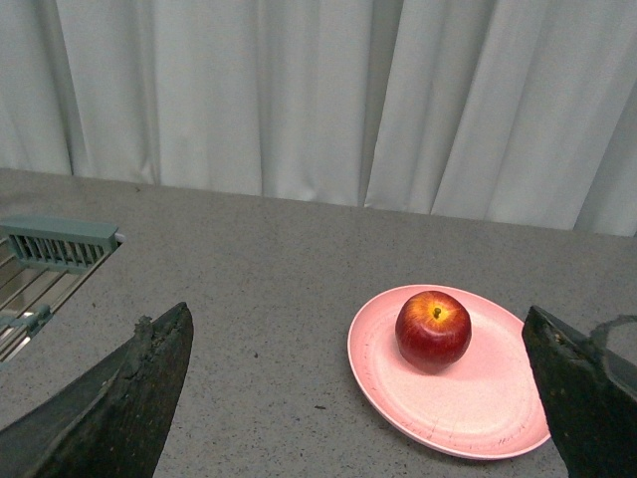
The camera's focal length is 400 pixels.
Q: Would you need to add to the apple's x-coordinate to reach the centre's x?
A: No.
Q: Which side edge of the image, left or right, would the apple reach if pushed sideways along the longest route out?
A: Left.
